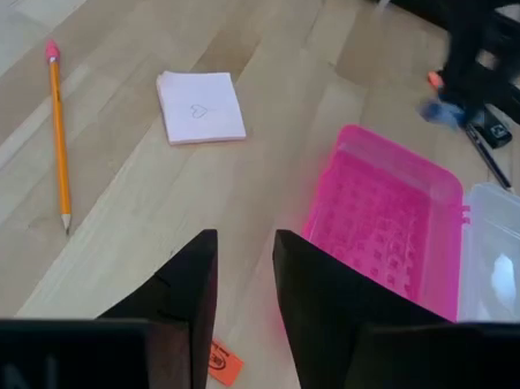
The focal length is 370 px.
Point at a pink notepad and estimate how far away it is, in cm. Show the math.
Position in the image: (201, 108)
Endpoints: (162, 108), (238, 103)
Apparent size = √((238 - 162)² + (108 - 103)²) = 76 px
Actual size ≈ 7.6 cm
Depth = focal length × actual size / apparent size = 370 × 7.6 / 76 = 37.0 cm
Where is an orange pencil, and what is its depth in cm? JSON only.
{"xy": [52, 50], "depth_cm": 36.0}
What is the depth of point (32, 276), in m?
0.267
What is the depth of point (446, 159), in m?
0.425
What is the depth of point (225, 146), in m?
0.360
